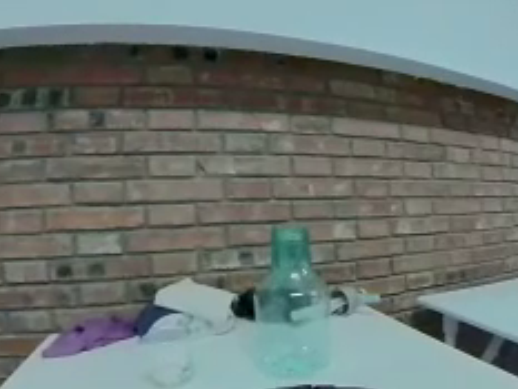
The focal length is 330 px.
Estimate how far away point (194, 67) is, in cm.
76.5
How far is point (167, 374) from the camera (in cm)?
45.9
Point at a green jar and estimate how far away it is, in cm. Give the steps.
Position in the image: (294, 301)
Edge pixels: (256, 302), (327, 302)
Size in the image = 327 - 256 = 71 px
True size ≈ 11.3 cm
Depth = focal length * true size / size in the image = 330 * 11.3 / 71 = 52.5 cm
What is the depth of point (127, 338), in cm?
64.4
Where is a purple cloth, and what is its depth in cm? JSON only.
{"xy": [96, 334], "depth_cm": 61.7}
